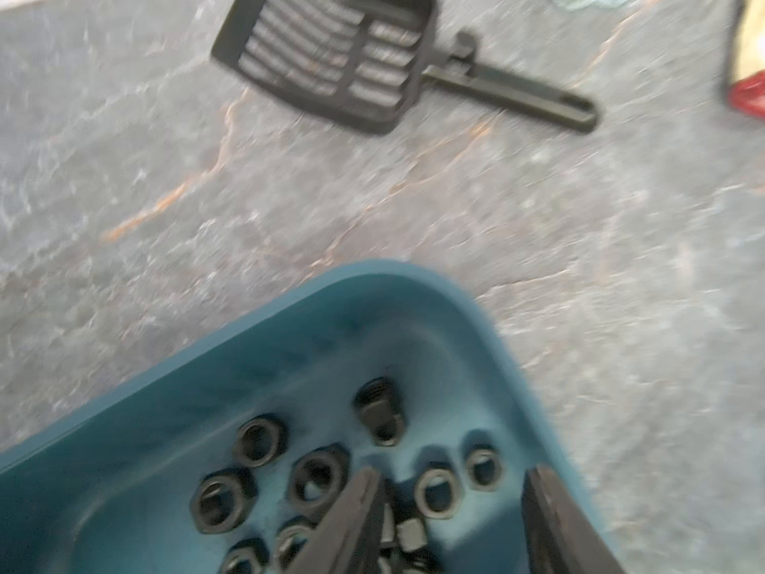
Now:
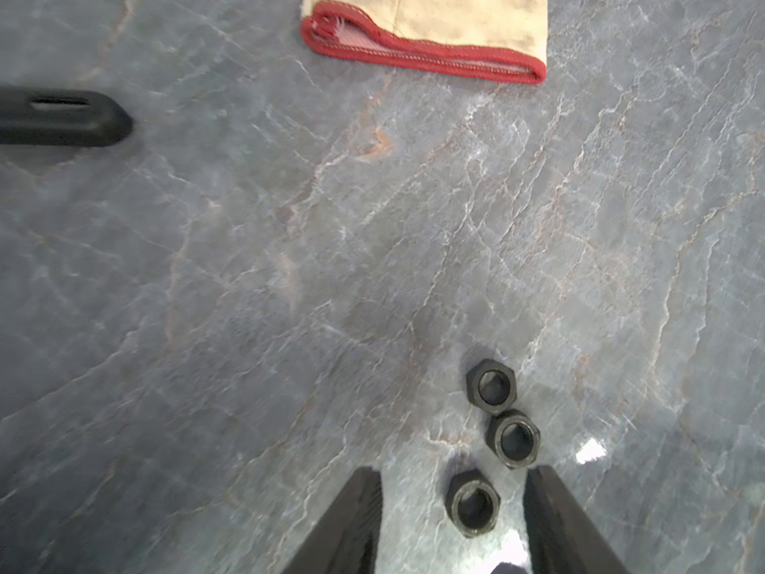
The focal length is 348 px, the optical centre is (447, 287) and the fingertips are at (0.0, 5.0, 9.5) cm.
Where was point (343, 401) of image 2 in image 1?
[716, 370]
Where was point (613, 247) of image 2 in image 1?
out of view
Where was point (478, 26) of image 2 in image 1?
out of view
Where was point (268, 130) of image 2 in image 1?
[686, 151]
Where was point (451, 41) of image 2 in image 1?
out of view
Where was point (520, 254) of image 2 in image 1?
out of view
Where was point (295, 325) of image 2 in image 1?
[686, 298]
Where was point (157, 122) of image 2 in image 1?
[612, 126]
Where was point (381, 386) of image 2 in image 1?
[748, 371]
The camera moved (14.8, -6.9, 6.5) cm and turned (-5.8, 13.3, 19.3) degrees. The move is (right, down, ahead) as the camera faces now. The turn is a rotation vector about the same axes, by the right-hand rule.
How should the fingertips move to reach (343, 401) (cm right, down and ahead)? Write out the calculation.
Match in image 1: (716, 370)
Lens distortion: small
Without the rotation = (716, 370) rotated by (5.8, -13.3, -19.3) degrees = (609, 258)
Parallax in x = 609 - 343 = 266 px
Pixels from centre = 609 - 447 = 162 px
Depth = (focal length * move right - pixels from centre * move ahead) / parallax = (348 * 14.8 - 162 * 6.5) / 266 = (5150.4 - 1053) / 266 = 4097.4 / 266 = 15.4 cm
Right of the camera: about -4.6 cm
Down from the camera: about 4.8 cm
Offset = (right, down, depth) - fingertips = (-4.6, 4.8, 15.4) - (0.0, 5.0, 9.5) = (-4.6, -0.2, 5.9) cm
Would closing now pinch that exact spot? no
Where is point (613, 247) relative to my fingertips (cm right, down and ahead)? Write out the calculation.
Match in image 1: out of view, so can't triangulate
Depth: about 18.9 cm
Right of the camera: about 9.0 cm
Down from the camera: about -2.0 cm
Offset = (right, down, depth) - fingertips = (9.0, -2.0, 18.9) - (0.0, 5.0, 9.5) = (9.0, -7.0, 9.4) cm
Would closing now pinch that exact spot? no
